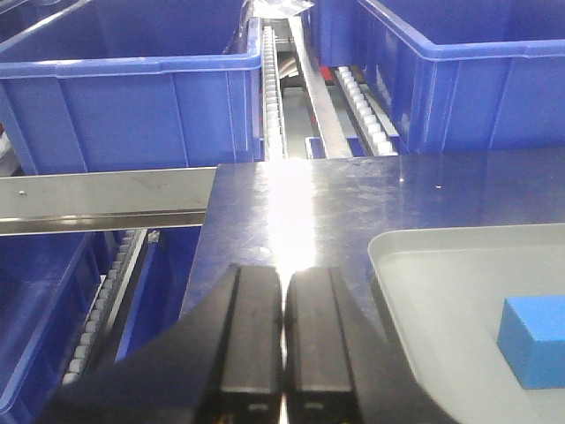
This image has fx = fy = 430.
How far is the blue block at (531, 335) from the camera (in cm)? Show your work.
Actual size ≈ 4.6 cm
Edges: (531, 297), (531, 389)
Size in pixels = 389 - 297 = 92 px
Distance from the camera = focal length * actual size / size in pixels = 430 * 4.6 / 92 = 21.5 cm
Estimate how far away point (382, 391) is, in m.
0.070
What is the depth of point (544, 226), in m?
0.373
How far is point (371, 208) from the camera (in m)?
0.461
